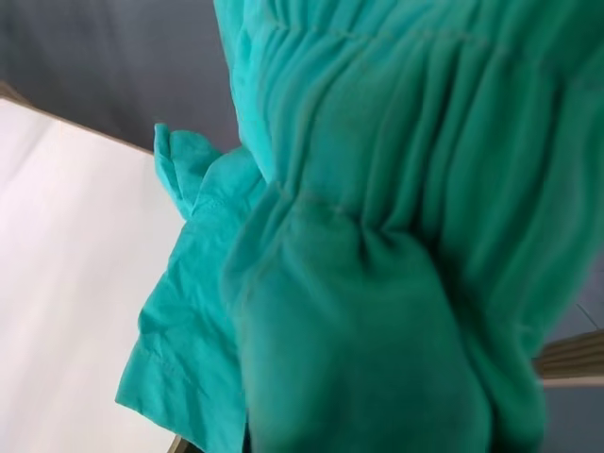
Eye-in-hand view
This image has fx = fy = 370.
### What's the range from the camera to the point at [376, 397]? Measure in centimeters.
Maybe 6.8 centimeters.

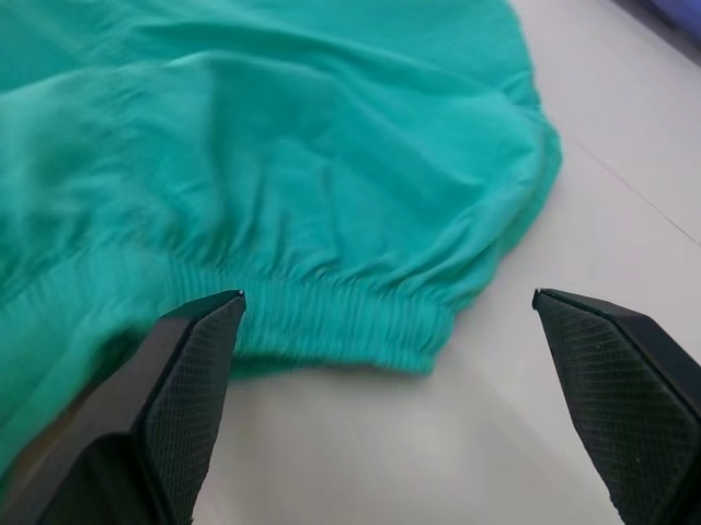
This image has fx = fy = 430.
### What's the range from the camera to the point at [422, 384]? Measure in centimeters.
Maybe 13.5 centimeters.

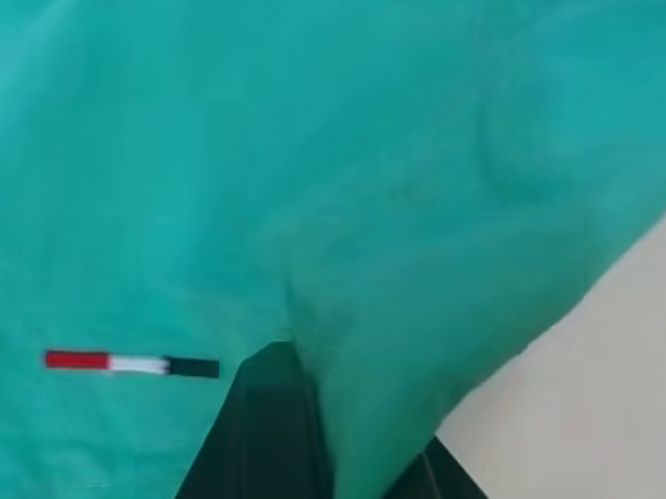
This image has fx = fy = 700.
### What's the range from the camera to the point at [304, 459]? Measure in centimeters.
Maybe 6.4 centimeters.

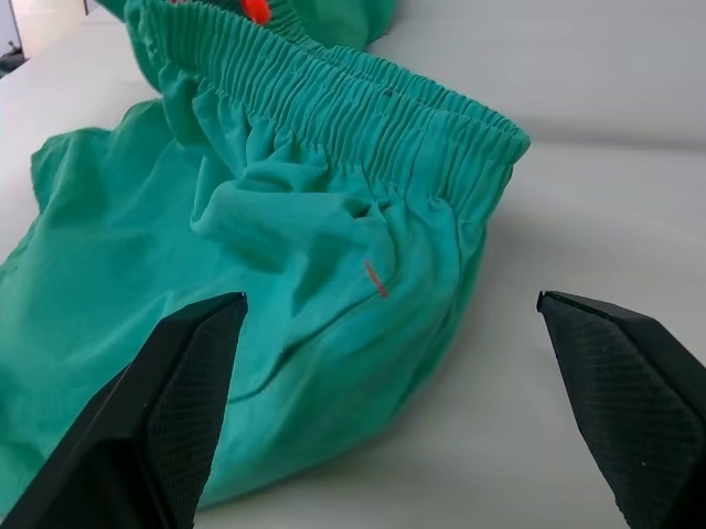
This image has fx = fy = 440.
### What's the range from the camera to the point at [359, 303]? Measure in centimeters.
Maybe 11.1 centimeters.

